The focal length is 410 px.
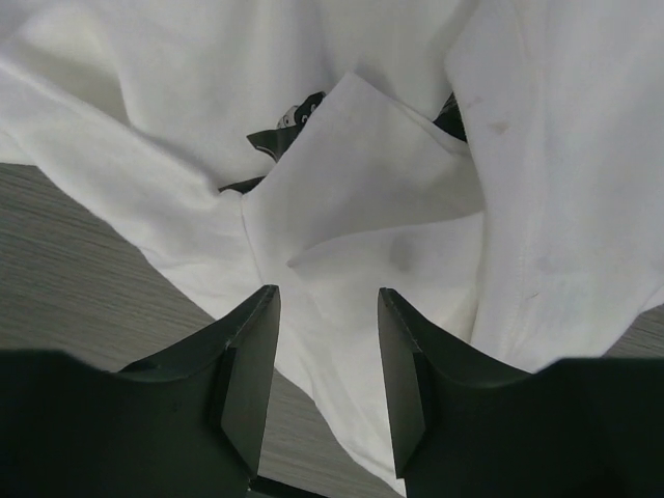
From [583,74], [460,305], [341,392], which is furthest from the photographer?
[341,392]

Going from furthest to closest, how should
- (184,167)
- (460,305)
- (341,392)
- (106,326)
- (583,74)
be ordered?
(106,326)
(341,392)
(460,305)
(184,167)
(583,74)

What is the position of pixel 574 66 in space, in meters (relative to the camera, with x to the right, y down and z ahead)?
(0.078, -0.059, 0.131)

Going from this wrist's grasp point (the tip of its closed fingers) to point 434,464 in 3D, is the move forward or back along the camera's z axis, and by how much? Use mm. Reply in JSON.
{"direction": "back", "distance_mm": 78}

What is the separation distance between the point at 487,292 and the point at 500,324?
0.02 meters

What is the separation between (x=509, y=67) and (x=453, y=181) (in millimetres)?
48

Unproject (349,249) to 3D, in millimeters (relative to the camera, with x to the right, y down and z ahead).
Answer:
(6, 0, 171)

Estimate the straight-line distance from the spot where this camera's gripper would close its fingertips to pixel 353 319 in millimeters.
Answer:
43

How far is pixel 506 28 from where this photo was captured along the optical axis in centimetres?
11.9

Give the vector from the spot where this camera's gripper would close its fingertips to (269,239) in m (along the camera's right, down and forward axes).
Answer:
(-0.024, -0.022, 0.019)

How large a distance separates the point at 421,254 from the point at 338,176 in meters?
0.05

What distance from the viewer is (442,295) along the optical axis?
0.578 feet

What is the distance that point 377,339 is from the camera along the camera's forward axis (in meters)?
0.20

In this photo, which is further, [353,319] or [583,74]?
[353,319]

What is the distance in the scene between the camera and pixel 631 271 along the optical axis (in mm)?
160

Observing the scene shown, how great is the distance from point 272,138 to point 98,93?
0.07 m

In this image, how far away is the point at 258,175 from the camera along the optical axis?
173 millimetres

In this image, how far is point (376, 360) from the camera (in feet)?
0.65

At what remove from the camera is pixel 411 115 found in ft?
0.50

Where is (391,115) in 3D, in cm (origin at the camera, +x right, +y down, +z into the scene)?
(2.2, -4.9, 15.1)

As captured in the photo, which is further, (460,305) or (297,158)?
(460,305)

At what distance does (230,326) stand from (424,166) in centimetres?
10.0

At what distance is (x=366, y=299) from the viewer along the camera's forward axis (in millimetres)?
182

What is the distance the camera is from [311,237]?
0.17 meters

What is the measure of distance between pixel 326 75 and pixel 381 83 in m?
0.02

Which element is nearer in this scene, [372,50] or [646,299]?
[372,50]

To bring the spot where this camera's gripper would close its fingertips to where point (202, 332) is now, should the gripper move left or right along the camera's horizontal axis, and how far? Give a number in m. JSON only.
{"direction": "left", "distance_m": 0.029}
